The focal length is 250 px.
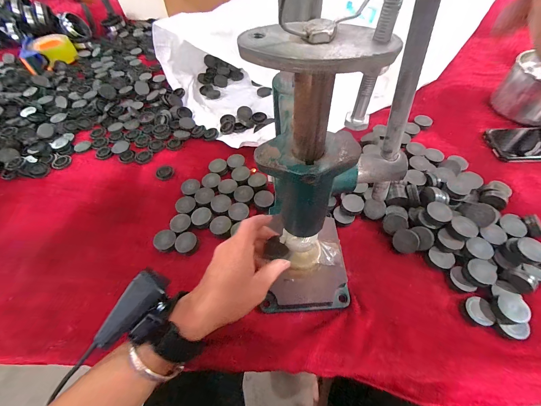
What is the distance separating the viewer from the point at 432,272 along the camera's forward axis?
0.333 meters

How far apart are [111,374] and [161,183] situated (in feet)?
1.027

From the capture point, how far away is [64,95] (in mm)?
603

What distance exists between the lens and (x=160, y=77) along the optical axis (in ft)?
2.103

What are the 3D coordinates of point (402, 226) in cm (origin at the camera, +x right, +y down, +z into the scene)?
(19.2, 3.3, 35.7)

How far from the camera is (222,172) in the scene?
1.448ft

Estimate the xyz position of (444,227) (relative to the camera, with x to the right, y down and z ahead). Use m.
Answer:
(0.245, 0.035, 0.346)

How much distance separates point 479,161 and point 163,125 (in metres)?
0.612

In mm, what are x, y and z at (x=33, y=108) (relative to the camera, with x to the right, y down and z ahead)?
(-545, -217, 564)

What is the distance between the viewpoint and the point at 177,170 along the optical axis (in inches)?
18.26

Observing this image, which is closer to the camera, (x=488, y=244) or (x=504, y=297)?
(x=504, y=297)

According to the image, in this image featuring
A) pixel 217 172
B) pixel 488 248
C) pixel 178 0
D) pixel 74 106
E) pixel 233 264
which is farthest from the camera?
pixel 178 0

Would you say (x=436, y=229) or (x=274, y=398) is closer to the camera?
(x=436, y=229)

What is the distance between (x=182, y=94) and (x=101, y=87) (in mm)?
202

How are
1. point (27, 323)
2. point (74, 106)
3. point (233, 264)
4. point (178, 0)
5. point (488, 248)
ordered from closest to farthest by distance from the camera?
point (233, 264)
point (488, 248)
point (74, 106)
point (27, 323)
point (178, 0)

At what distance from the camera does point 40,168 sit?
0.479 meters

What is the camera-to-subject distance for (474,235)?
1.083 feet

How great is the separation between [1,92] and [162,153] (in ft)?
1.621

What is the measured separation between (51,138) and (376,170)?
2.057 ft

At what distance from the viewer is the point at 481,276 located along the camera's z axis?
1.033 feet

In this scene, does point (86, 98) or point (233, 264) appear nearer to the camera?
point (233, 264)

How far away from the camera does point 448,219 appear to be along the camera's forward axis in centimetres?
34.2

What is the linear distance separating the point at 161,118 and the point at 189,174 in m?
0.167
